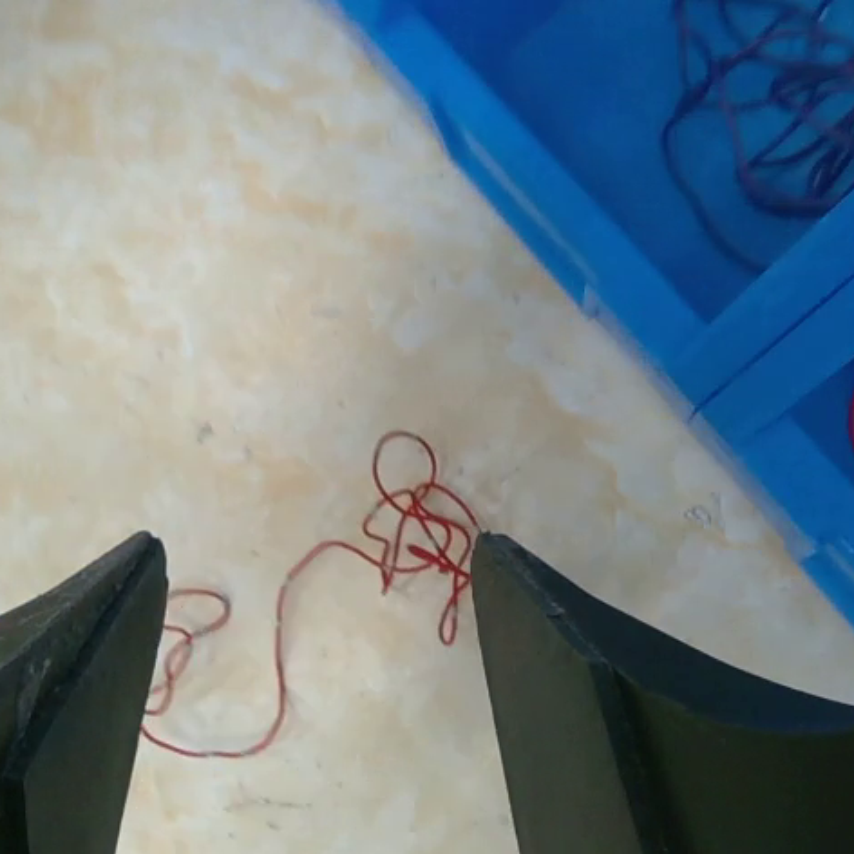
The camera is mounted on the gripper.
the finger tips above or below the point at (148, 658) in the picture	above
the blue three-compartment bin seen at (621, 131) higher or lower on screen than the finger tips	higher
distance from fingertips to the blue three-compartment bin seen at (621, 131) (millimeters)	185
